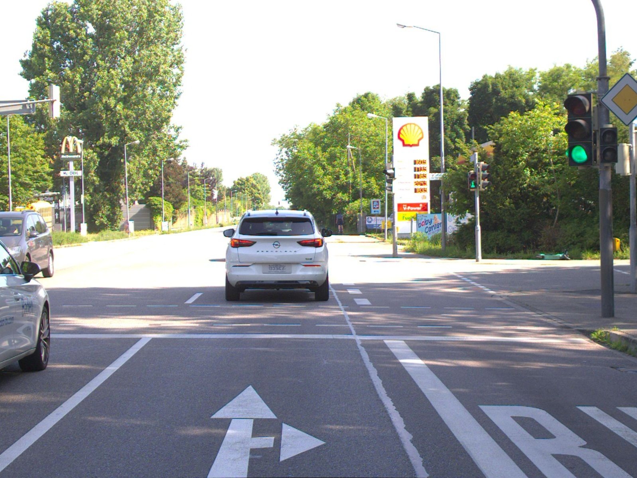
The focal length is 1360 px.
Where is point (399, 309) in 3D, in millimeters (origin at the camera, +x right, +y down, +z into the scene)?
(1313, 1126, 22021)

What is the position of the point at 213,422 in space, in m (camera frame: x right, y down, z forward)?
(-0.76, 1.33, 9.94)

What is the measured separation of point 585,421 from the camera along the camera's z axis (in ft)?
34.0

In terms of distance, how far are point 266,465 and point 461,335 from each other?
9668mm

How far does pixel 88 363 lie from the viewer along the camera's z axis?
1374 cm

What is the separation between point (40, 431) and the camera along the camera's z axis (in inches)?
375

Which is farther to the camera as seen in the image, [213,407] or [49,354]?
[49,354]

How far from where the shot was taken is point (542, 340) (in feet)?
56.3

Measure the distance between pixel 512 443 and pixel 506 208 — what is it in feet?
130

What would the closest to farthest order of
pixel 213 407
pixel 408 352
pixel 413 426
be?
pixel 413 426 → pixel 213 407 → pixel 408 352

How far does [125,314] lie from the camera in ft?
67.3

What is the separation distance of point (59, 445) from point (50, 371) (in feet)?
13.8

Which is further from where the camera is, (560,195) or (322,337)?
(560,195)

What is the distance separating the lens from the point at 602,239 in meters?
45.4

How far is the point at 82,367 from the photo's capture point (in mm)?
13431

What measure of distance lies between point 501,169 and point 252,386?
3774 cm

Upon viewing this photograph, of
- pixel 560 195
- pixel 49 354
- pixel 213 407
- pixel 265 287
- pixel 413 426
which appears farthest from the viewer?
pixel 560 195

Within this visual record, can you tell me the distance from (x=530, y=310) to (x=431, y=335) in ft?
17.2

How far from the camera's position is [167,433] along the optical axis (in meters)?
9.47

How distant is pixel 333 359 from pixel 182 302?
30.0ft

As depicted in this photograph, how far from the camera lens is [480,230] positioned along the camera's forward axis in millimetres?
50330

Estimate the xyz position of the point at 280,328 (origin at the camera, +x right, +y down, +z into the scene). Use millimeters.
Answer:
(-501, 1186, 18211)

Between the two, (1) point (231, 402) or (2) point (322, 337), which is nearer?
(1) point (231, 402)
